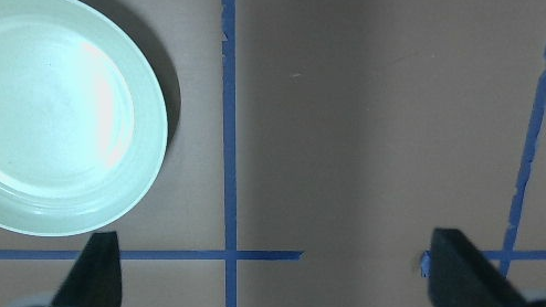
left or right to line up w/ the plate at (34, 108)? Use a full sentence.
To grasp the plate at (34, 108), the jaws have to slide left.
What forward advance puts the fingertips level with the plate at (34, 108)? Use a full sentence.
The remaining forward travel before the fingers are even with the plate at (34, 108) is 9.5 inches.
